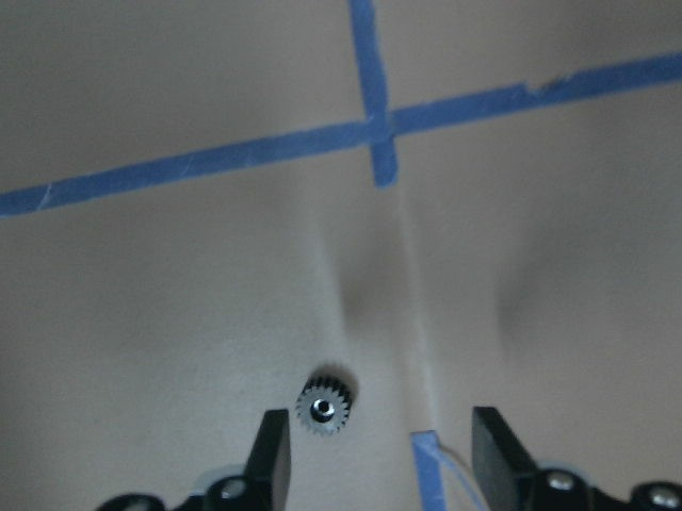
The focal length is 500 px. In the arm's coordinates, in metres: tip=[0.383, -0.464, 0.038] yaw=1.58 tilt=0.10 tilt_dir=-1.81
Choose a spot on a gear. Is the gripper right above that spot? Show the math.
Gear: pixel (323, 408)
Spot straight below the gripper: (382, 383)
Gap right in the picture ~ -0.024 m
Gap up in the picture ~ -0.011 m
Picture right, in the arm's axes = (cos(yaw), sin(yaw)) = (cos(1.58), sin(1.58)) = (-0.009, 1.000)
Picture up, in the arm's axes = (-sin(yaw), cos(yaw)) = (-1.000, -0.009)
Move = gap right * picture right + gap up * picture up = -0.024 * (-0.009, 1.000) + (-0.011) * (-1.000, -0.009) = (0.011, -0.024) m
Target = tip + move = (0.383, -0.464) + (0.011, -0.024) = (0.394, -0.488) m
Length of the move = sqrt(0.011**2 + (-0.024)**2) = 0.026 m
Lined up (within 0.02 m)? 0.026 >= 0.02, so no
